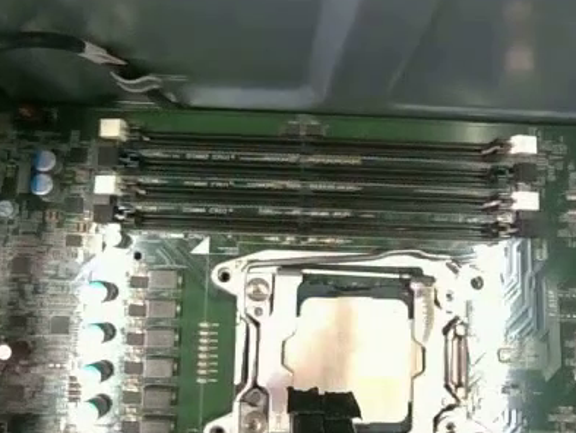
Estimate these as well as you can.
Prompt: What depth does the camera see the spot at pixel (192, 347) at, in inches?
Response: approx. 8 inches

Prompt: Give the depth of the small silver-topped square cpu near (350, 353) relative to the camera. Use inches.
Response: approx. 8 inches

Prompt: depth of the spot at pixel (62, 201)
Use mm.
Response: approx. 219 millimeters

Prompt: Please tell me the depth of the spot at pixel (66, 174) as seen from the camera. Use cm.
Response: approx. 22 centimeters

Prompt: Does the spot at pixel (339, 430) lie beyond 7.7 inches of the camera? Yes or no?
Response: no

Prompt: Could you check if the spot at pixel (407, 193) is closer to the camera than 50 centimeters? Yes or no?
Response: yes

